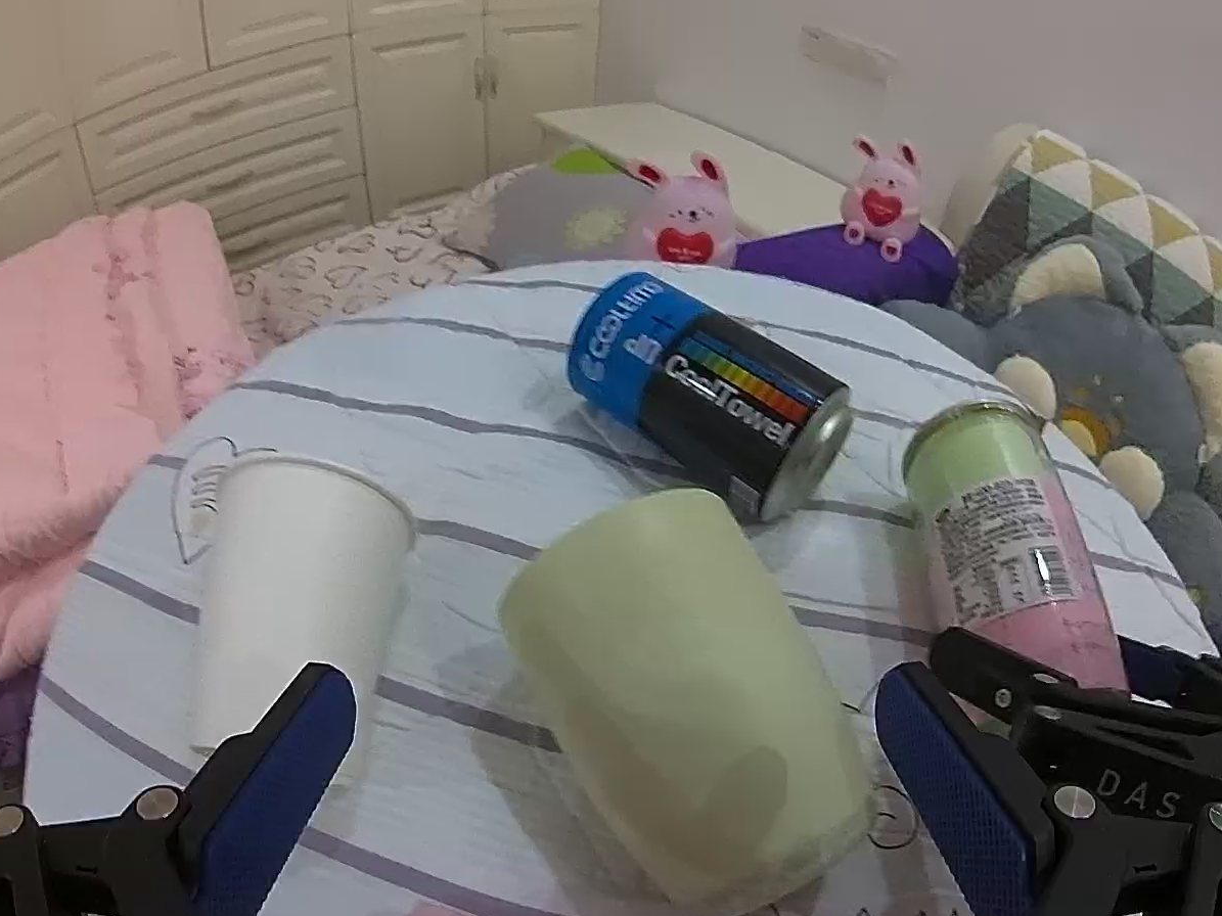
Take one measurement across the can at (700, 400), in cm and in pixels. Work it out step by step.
True size ≈ 6.1 cm
Endpoints: (666, 455), (747, 326)
Apparent size = √((747 − 666)² + (455 − 326)²) = 152 px
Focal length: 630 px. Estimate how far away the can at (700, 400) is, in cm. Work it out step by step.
Depth = focal length × true size ÷ apparent size = 630 × 6.1 ÷ 152 = 25.3 cm
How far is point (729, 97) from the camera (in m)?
1.36
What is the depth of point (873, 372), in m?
0.33
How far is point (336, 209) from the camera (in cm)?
160.3
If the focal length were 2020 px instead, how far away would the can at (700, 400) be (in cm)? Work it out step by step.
Depth = focal length × true size ÷ apparent size = 2020 × 6.1 ÷ 152 = 81.1 cm
